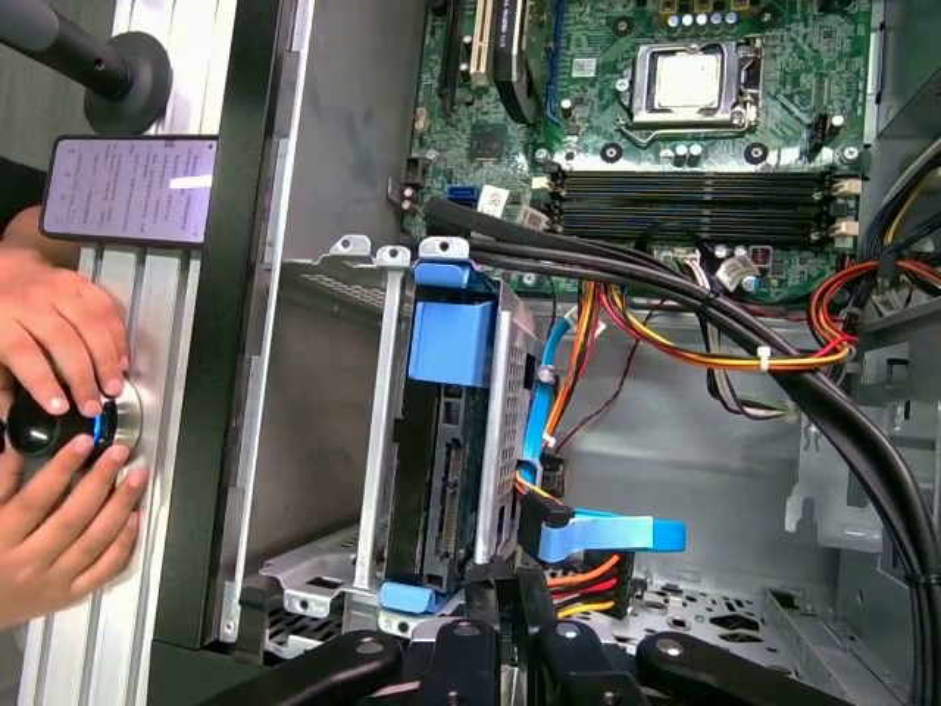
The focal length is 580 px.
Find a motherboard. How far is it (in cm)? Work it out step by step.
Location: (671, 125)
Edge pixels: (412, 151), (865, 151)
Size in the image = 865 - 412 = 453 px
True size ≈ 24.5 cm
Distance from the camera = focal length · true size / size in the image = 580 · 24.5 / 453 = 31.4 cm
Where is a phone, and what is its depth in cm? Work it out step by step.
Location: (115, 190)
Edge pixels: (125, 243), (131, 137)
Size in the image = √((131 - 125)² + (243 - 137)²) = 106 px
True size ≈ 7.9 cm
Distance from the camera = focal length · true size / size in the image = 580 · 7.9 / 106 = 43.2 cm
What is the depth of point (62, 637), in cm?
40.8
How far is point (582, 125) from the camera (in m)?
0.33
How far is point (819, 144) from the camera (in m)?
0.29
